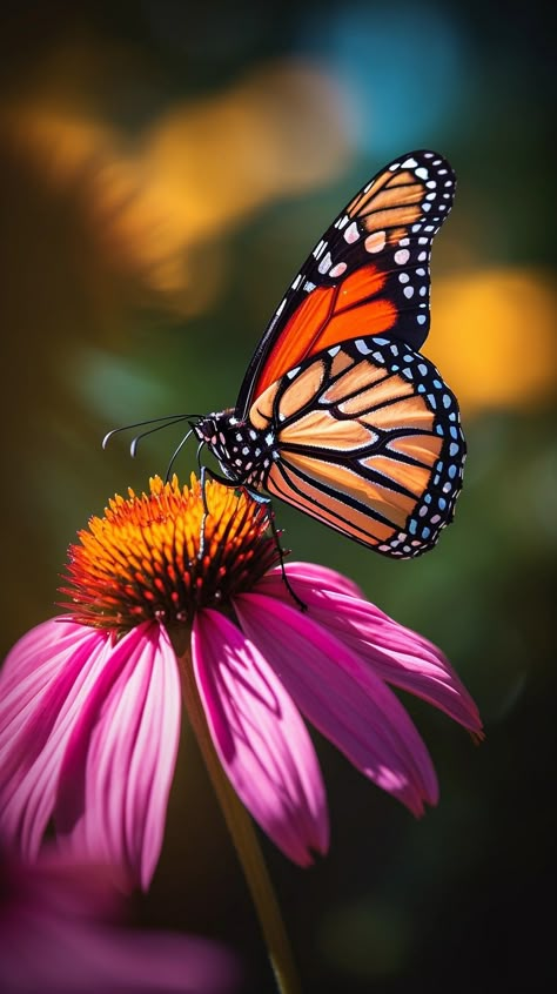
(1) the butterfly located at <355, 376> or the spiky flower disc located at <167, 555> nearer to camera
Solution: the spiky flower disc
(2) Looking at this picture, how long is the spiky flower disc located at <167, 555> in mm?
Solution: 34 mm
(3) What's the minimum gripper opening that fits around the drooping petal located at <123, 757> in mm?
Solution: 15 mm
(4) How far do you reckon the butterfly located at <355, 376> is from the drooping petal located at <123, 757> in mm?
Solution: 95 mm
